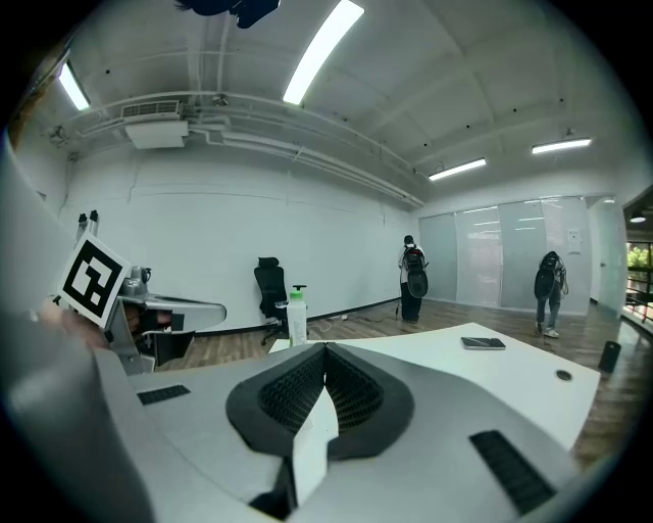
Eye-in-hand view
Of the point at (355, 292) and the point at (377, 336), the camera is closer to the point at (377, 336).
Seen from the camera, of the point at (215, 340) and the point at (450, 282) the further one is the point at (450, 282).
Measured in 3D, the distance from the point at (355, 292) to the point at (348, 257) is 0.76 m.
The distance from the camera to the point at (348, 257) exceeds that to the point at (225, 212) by 1.09 m.
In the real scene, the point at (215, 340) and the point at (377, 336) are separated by 2.39 m, point to point.
